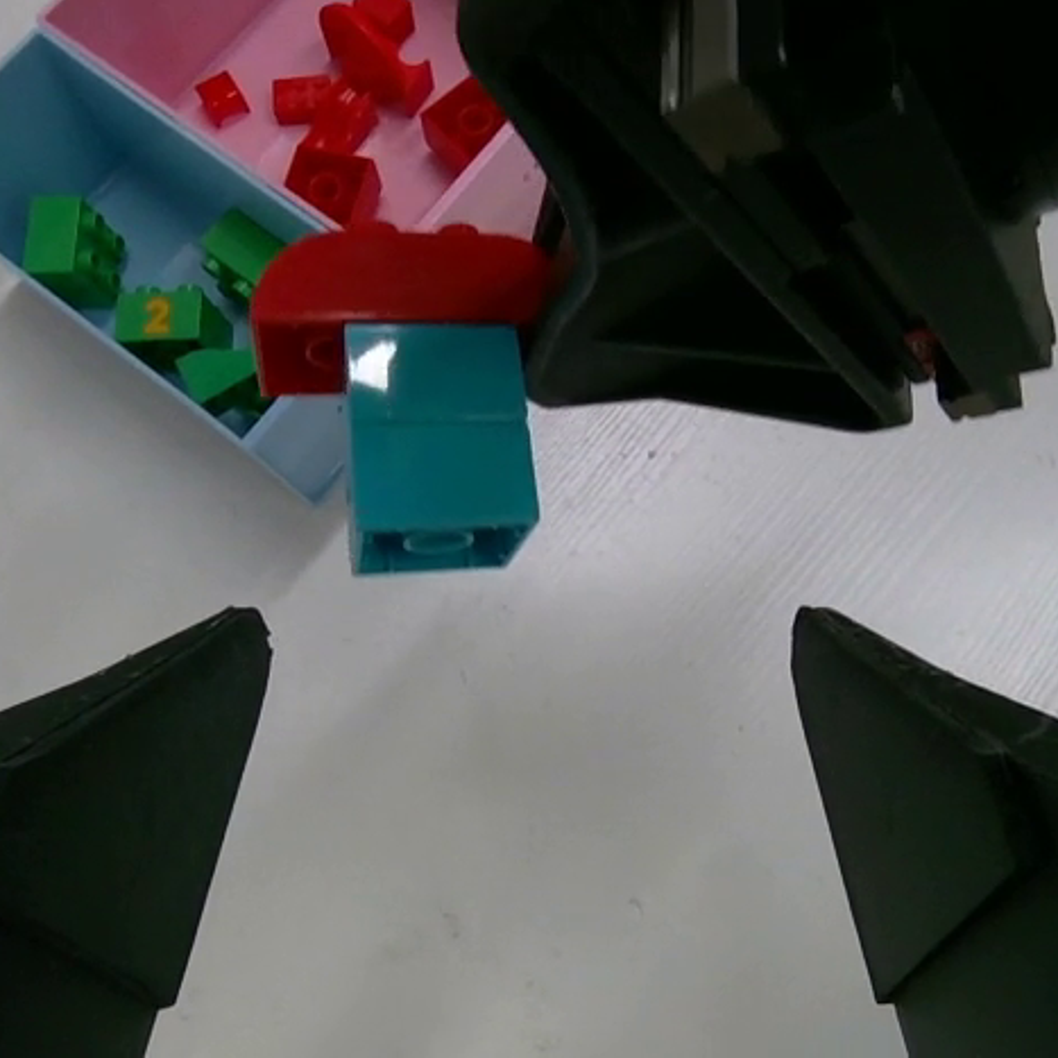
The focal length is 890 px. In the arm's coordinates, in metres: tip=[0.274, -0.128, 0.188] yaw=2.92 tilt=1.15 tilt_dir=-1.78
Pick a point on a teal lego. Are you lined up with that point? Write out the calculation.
Teal lego: at (442, 470)
Spot straight below the gripper: (557, 699)
Error right in the picture ≈ -0.014 m
Error up in the picture ≈ 0.026 m
Picture right, in the arm's axes = (cos(yaw), sin(yaw)) = (cos(2.92), sin(2.92)) = (-0.976, 0.220)
Picture up, in the arm's axes = (-sin(yaw), cos(yaw)) = (-0.220, -0.976)
Move = error right × picture right + error up × picture up = -0.014 × (-0.976, 0.220) + 0.026 × (-0.220, -0.976) = (0.008, -0.028) m
Goal = tip + move = (0.274, -0.128) + (0.008, -0.028) = (0.282, -0.156) m
Distance to move = √(0.008² + (-0.028)²) = 0.029 m
Lined up (within 0.02 m)? 0.029 ≥ 0.02, so no
